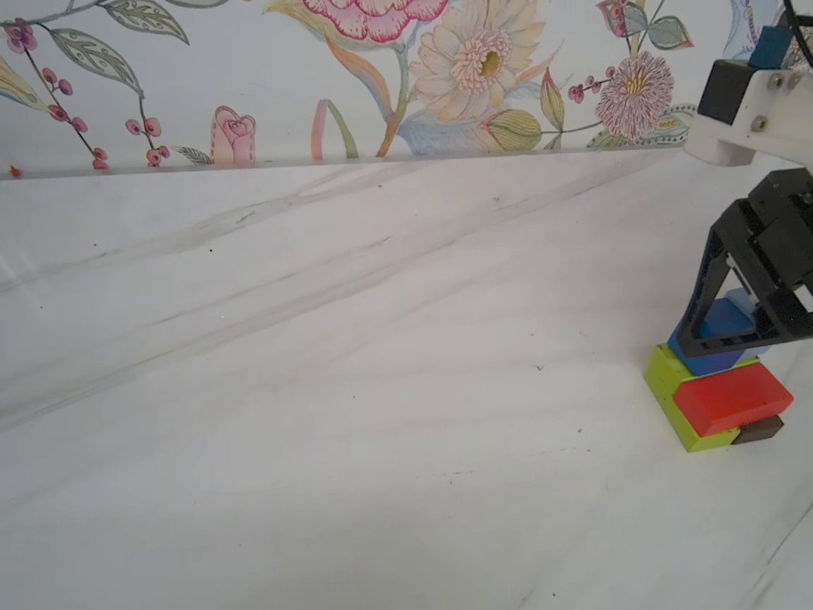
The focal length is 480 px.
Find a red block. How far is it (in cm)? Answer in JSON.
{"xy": [733, 399], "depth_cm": 28.6}
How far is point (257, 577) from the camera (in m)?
0.245
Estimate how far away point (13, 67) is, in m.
0.441
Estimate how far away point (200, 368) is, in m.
0.328
